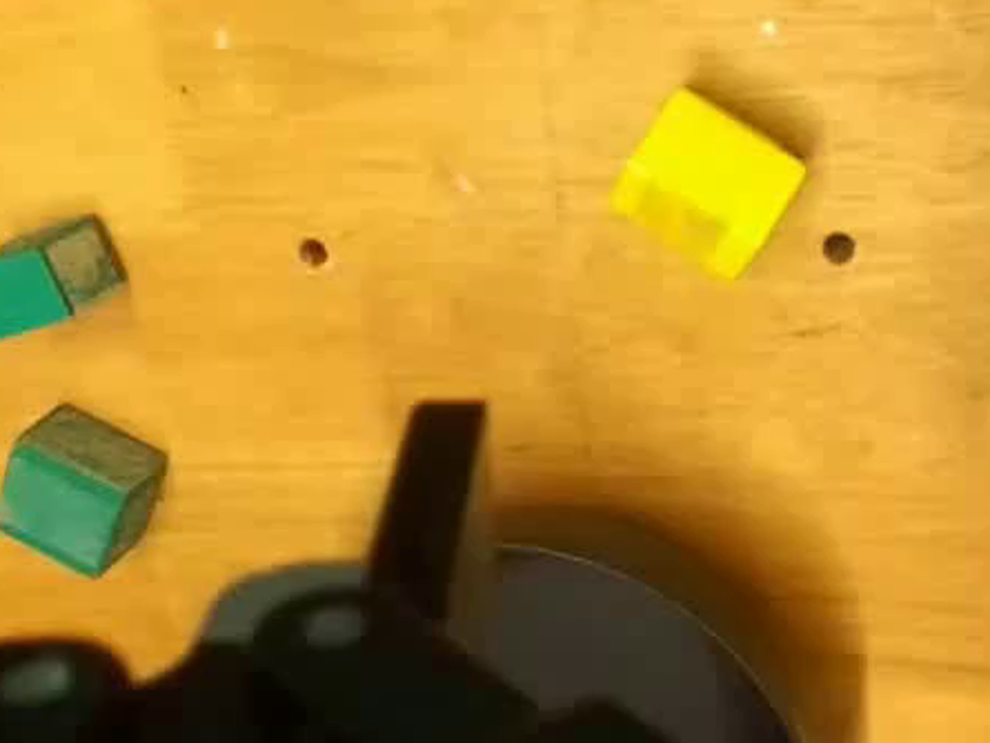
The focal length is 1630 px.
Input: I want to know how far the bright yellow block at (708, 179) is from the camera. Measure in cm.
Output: The bright yellow block at (708, 179) is at a depth of 41.8 centimeters.
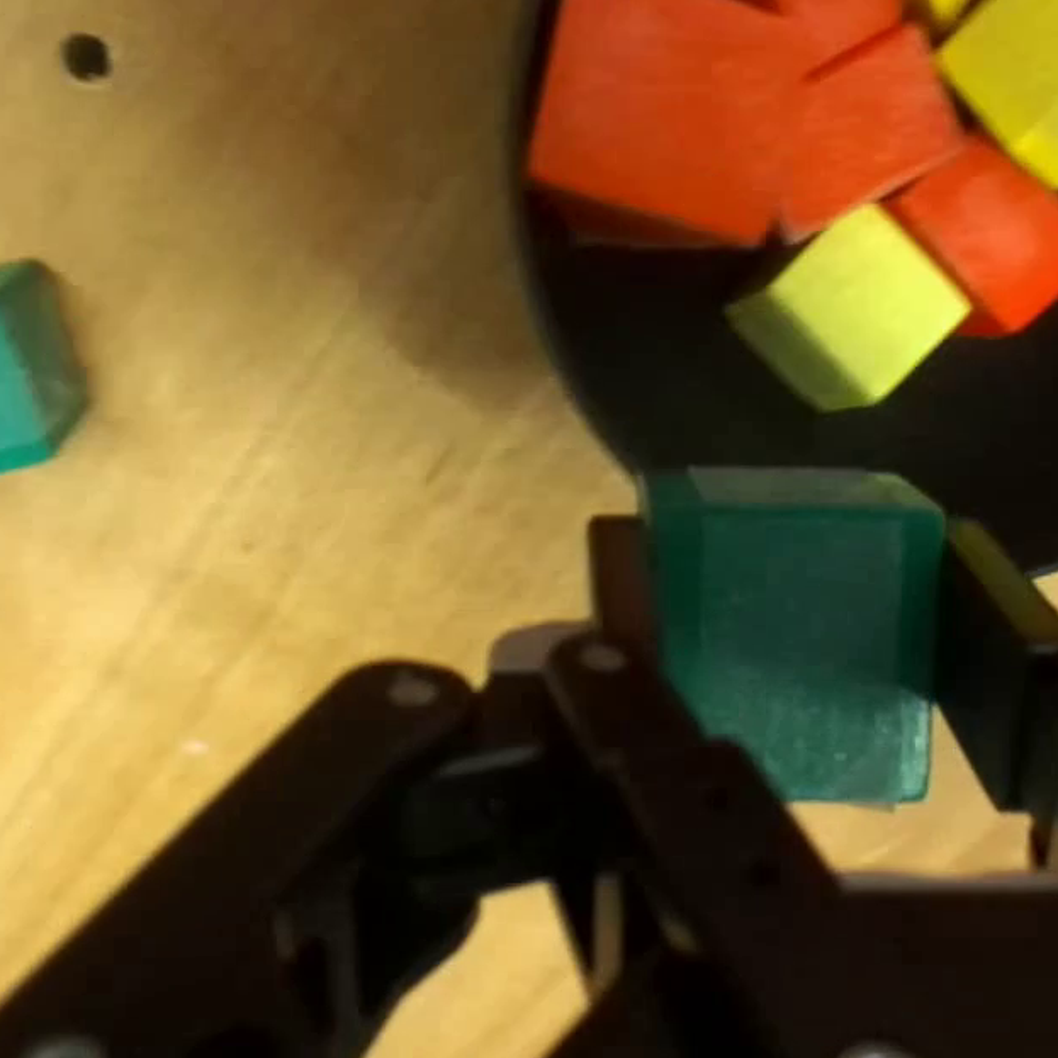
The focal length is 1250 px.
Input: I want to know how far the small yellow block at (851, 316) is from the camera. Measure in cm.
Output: The small yellow block at (851, 316) is at a depth of 25.3 centimeters.
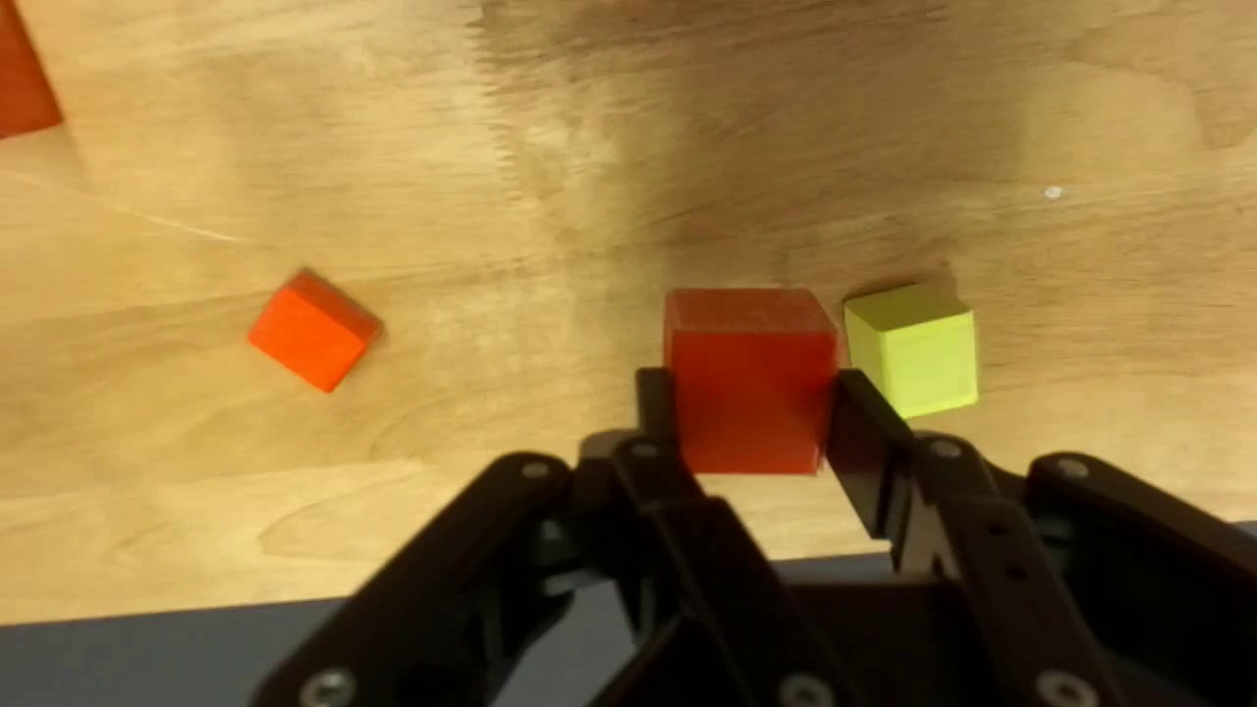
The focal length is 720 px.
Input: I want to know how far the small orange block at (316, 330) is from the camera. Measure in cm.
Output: The small orange block at (316, 330) is at a depth of 24.0 centimeters.
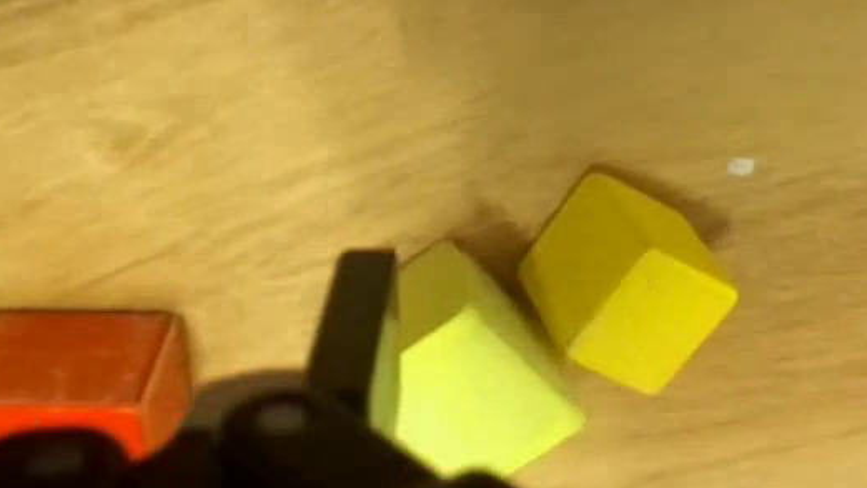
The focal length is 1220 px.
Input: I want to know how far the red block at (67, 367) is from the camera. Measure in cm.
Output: The red block at (67, 367) is at a depth of 22.4 centimeters.
